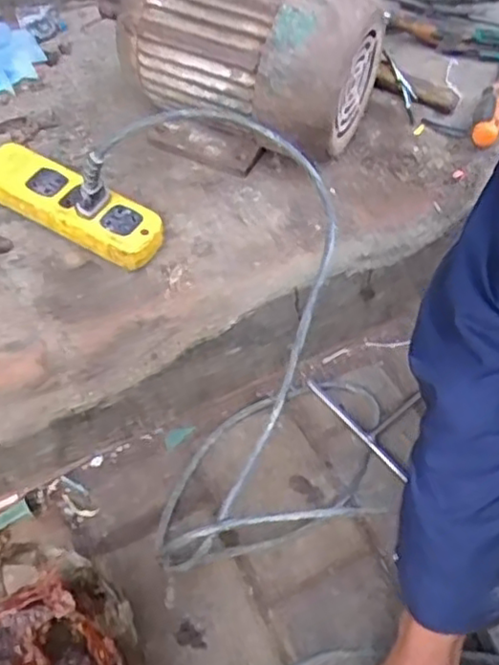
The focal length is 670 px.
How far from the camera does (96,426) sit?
0.655 meters

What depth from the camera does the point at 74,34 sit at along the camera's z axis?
869 millimetres

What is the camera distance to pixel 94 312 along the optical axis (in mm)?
626

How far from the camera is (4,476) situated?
2.103 ft

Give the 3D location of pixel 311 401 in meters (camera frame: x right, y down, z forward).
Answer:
(0.069, 0.077, 0.757)

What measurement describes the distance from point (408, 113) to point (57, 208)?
429 mm

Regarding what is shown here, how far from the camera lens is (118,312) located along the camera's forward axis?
0.630 metres

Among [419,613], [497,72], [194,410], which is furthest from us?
[497,72]

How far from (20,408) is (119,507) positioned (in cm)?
14.8

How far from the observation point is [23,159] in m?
0.654

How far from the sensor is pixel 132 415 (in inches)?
26.70

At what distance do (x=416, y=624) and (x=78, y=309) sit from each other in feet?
1.259

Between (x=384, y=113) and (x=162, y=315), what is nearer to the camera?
(x=162, y=315)

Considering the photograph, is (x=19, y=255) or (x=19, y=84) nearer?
(x=19, y=255)

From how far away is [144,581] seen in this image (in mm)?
631

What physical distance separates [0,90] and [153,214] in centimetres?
31.3

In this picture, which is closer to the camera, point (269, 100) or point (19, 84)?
point (269, 100)

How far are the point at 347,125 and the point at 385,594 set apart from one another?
1.536 feet

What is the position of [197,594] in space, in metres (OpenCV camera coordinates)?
(-0.048, 0.240, 0.628)

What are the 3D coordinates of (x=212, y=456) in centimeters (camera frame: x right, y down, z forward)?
(-3.8, 12.8, 70.4)

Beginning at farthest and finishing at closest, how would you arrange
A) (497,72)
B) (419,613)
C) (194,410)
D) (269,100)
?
(497,72) > (194,410) > (269,100) > (419,613)

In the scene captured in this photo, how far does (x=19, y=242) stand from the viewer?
65.5 centimetres

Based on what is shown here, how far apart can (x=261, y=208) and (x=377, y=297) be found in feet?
0.584
